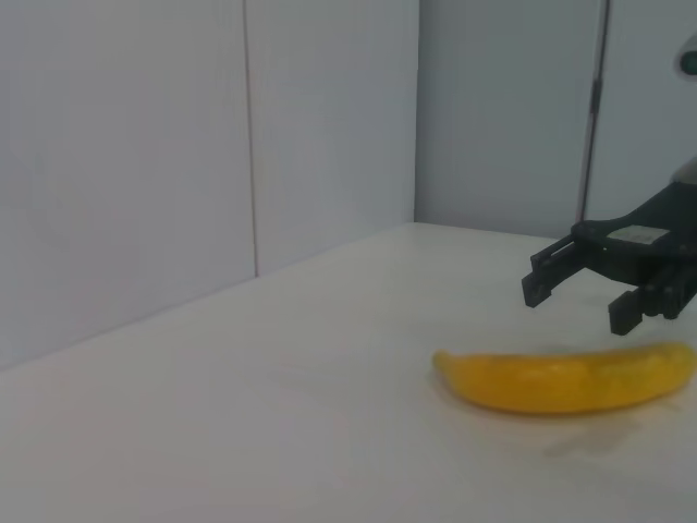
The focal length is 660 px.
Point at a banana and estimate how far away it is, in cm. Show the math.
Position in the image: (560, 379)
Endpoints: (564, 354), (566, 414)
Size in pixels = sqrt((566 - 564)^2 + (414 - 354)^2) = 60 px
True size: about 3.9 cm
Distance from the camera = focal length * true size / size in pixels = 660 * 3.9 / 60 = 42.9 cm
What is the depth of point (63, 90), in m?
0.500
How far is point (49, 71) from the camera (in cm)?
48.9
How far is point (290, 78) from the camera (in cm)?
71.9
